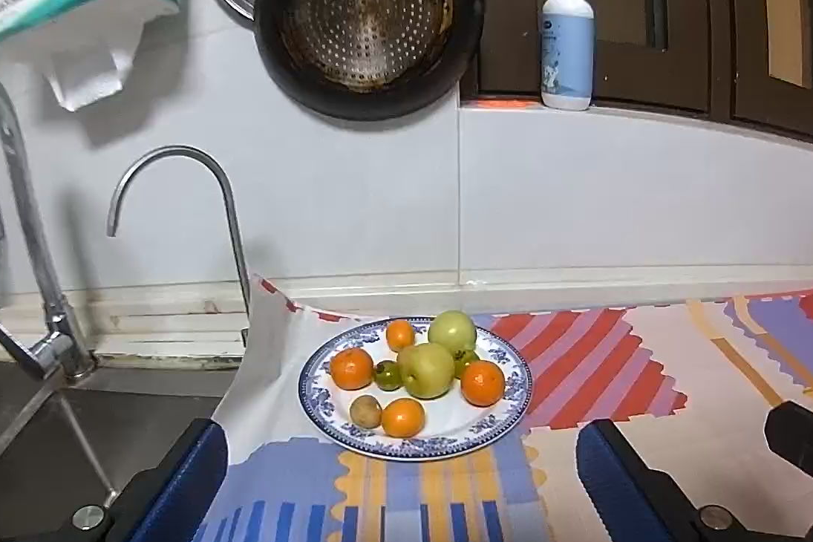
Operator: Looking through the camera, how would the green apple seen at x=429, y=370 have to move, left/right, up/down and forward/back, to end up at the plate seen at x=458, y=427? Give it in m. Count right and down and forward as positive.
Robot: (+0.02, +0.05, -0.02)
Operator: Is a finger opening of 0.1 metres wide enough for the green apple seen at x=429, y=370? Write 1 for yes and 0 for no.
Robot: 1
